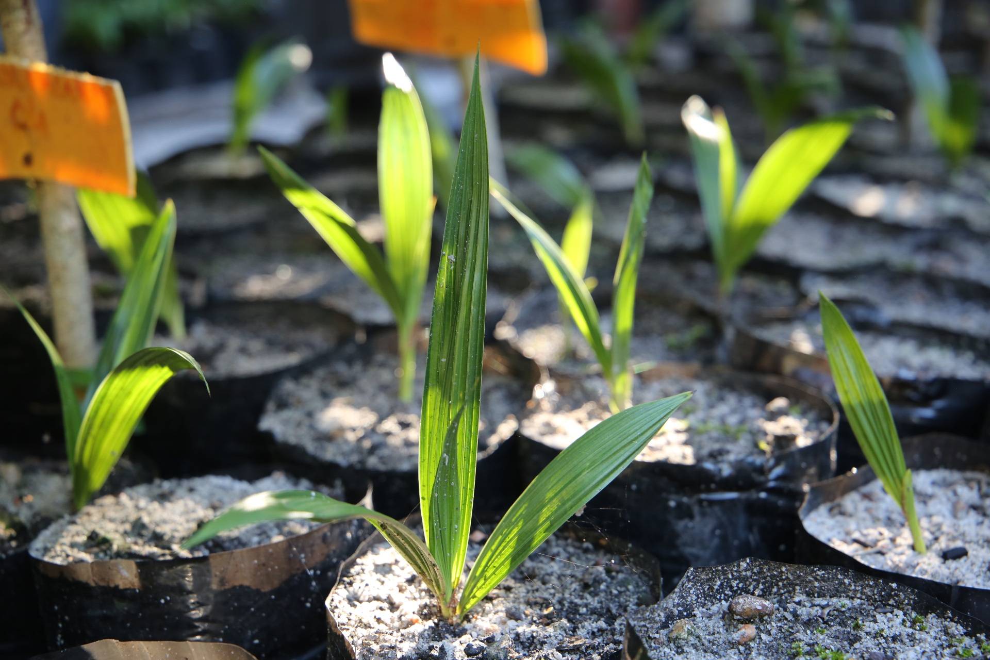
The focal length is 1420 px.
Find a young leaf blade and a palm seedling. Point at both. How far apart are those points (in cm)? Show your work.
Young leaf blade: at (458, 346), depth ~ 51.8 cm
Palm seedling: at (462, 426), depth ~ 52.5 cm
Offset in the image plane ~ 2.9 cm
Depth offset = 52.5 - 51.8 = 0.7 cm
Straight-line distance = sqrt(offset in the image plane**2 + depth offset**2) = sqrt(2.9**2 + 0.7**2) = 3.0 cm
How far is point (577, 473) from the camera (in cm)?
52.5
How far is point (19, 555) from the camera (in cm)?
59.6
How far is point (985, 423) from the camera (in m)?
0.674
